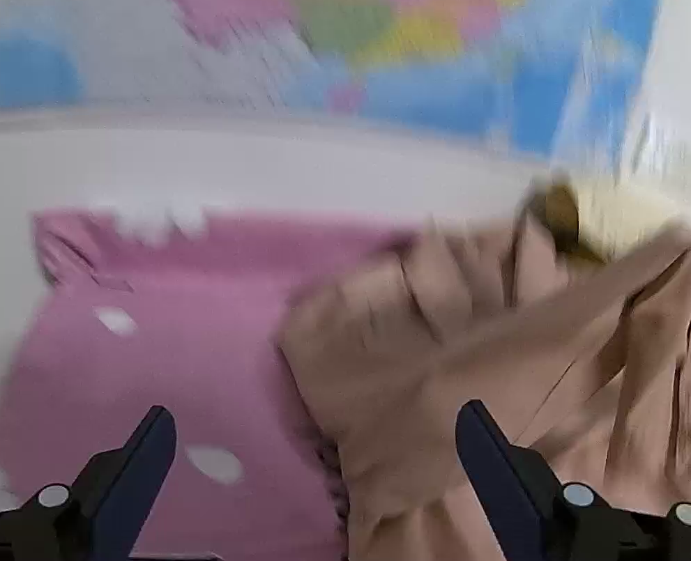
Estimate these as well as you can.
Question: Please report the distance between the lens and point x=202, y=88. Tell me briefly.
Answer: Approximately 381 millimetres.

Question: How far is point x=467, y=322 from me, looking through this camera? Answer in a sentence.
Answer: Its depth is about 446 millimetres.

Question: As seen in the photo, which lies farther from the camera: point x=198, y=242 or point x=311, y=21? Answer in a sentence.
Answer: Point x=198, y=242, it's more distant.

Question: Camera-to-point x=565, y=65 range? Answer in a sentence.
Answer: It's 458 millimetres away.

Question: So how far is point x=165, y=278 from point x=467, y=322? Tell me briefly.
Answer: Best guess: 333 millimetres.

